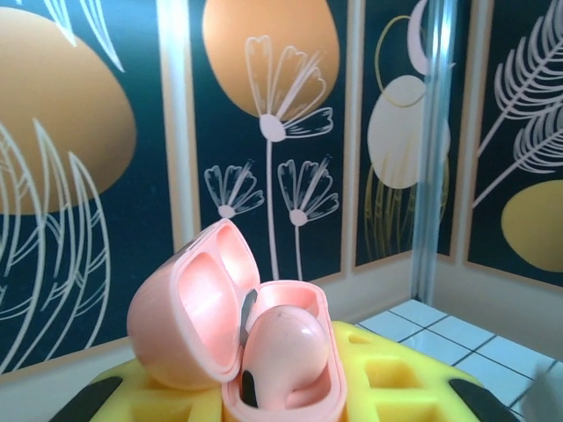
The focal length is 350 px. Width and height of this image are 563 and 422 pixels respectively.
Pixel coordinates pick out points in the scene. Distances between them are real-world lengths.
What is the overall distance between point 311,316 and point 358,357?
15mm

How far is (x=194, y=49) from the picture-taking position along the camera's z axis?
492 mm

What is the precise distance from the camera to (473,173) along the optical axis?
77.1 cm

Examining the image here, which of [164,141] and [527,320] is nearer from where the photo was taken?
[164,141]

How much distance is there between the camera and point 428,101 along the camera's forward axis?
0.81 m

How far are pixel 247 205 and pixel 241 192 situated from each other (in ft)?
0.08

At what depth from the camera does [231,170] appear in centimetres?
55.8

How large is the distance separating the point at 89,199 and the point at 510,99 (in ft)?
2.56

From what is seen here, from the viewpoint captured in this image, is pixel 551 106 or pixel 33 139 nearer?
pixel 33 139

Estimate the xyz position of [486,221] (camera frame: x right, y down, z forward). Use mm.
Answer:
(457, 18, 764)

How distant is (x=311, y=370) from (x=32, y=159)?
0.47 meters

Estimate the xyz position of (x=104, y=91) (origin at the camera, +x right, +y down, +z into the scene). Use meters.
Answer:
(-0.222, -0.153, 0.437)

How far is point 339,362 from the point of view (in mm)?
66

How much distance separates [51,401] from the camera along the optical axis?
0.46 metres

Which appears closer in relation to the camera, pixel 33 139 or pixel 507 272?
pixel 33 139

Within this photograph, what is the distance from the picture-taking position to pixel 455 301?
2.765 ft

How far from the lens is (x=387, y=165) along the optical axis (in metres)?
0.77
